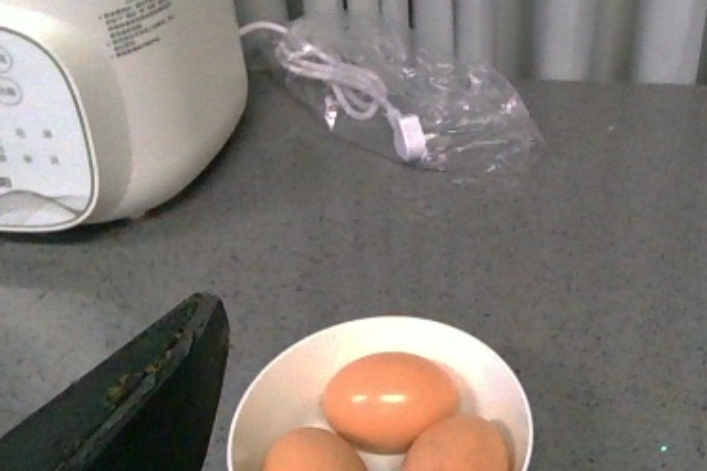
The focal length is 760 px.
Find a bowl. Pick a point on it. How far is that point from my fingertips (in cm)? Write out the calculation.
Where the fingertips would meet: pixel (517, 318), depth ≈ 10.0 cm
Bowl: pixel (282, 396), depth ≈ 32.1 cm
Forward = object depth − fingertip depth = 32.1 − 10.0 = 22.1 cm
Right of the fingertips ≈ -8.3 cm
Down from the fingertips ≈ 8.3 cm
Distance = √(forward² + right² + down²) = √(22.1² + (-8.3)² + 8.3²) = 25.0 cm
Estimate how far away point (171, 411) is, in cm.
8.4
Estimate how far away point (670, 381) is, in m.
0.377
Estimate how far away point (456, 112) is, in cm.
55.9
